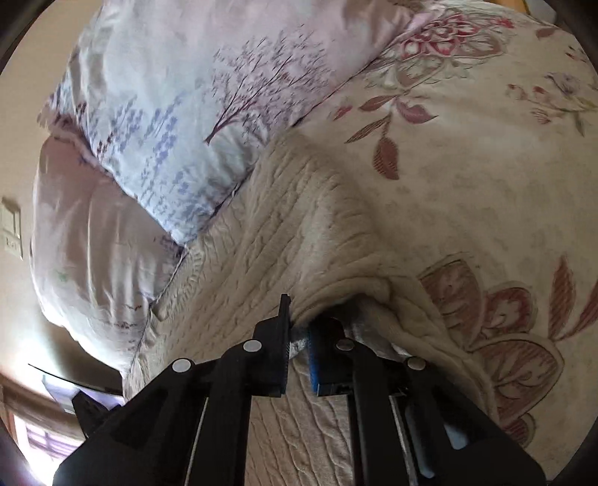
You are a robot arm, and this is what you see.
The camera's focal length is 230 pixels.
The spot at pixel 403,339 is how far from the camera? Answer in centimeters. 7.9
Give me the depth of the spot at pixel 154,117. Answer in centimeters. 17.4
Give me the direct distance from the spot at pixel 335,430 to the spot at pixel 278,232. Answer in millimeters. 117
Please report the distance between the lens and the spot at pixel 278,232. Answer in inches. 5.6
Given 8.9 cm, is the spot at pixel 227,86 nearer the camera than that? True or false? false
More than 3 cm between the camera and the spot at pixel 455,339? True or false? true
